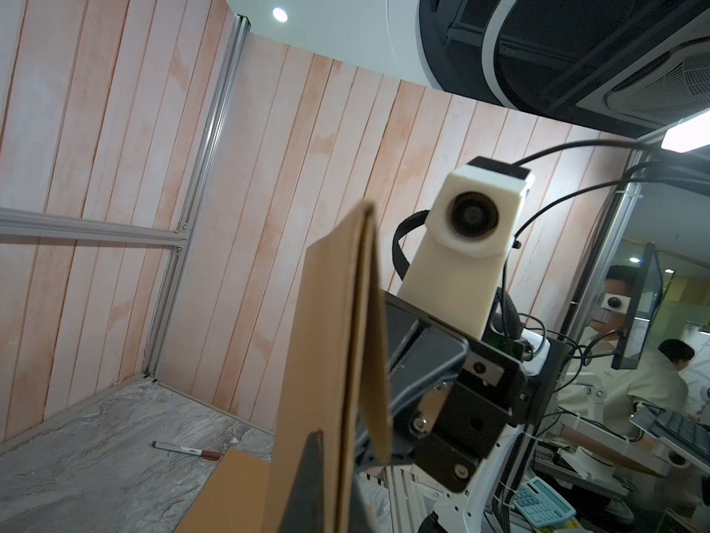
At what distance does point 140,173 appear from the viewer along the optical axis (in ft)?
2.02

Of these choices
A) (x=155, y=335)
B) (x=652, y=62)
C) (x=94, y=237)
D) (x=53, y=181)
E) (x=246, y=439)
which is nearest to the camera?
(x=53, y=181)

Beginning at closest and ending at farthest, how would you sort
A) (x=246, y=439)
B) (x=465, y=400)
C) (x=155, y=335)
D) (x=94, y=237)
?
(x=465, y=400) → (x=94, y=237) → (x=246, y=439) → (x=155, y=335)

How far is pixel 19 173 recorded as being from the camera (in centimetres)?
40.1

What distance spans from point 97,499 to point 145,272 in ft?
1.49

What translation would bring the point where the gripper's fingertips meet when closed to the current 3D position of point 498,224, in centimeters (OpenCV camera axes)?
(7.2, -6.9, 4.5)

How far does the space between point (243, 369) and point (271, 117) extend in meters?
0.66

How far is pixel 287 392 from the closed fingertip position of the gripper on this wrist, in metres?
0.04

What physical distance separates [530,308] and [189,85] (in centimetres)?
98.9

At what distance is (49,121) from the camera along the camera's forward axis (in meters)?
0.42

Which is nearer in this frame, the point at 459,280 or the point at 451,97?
the point at 459,280

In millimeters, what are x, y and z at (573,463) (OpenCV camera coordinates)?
(766, 652, 1127)

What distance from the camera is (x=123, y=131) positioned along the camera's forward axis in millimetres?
551

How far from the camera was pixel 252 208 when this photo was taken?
2.652 ft

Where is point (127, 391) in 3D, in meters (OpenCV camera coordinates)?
(-0.560, 0.289, 0.670)

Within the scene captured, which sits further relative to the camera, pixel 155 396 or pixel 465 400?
pixel 155 396

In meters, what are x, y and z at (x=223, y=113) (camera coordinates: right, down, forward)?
(-0.360, -0.387, 0.783)

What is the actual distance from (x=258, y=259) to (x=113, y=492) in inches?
21.07

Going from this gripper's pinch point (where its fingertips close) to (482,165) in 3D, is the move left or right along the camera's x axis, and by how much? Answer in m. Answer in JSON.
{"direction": "right", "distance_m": 0.069}

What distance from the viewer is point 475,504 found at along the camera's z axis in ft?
1.66

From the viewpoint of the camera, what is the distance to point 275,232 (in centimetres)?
81.2

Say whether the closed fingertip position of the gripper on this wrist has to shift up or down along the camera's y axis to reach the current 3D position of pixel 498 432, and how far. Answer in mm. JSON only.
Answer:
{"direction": "down", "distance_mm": 21}

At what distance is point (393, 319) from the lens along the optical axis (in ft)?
0.53

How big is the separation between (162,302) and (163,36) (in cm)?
59.2

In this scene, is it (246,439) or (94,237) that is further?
(246,439)

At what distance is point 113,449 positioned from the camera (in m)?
0.52

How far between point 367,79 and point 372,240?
2.800 feet
